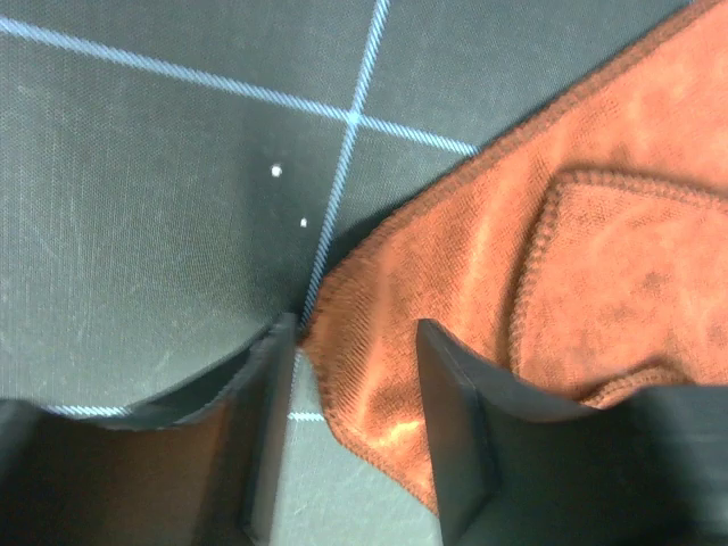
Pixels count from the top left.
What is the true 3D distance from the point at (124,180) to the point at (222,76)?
Going straight from the point at (124,180) to the point at (222,76) covers 3.9 cm.
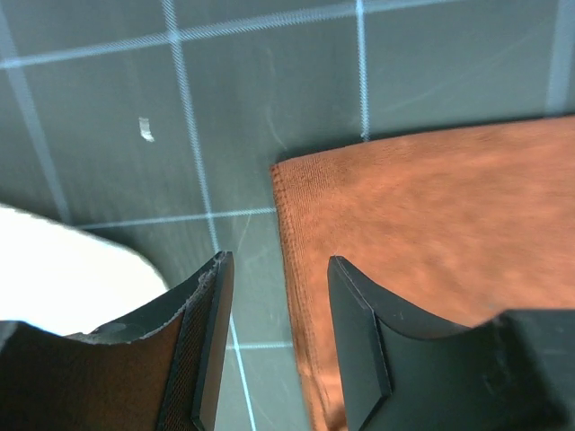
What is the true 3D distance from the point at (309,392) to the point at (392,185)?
Going straight from the point at (309,392) to the point at (392,185) covers 17.1 cm.
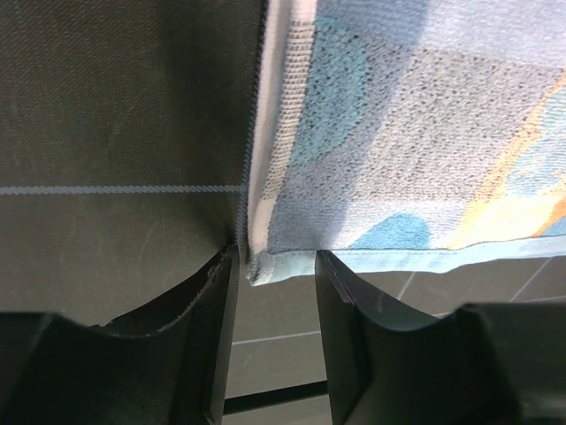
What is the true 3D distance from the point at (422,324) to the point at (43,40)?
Going straight from the point at (422,324) to the point at (43,40) covers 11.2 cm.
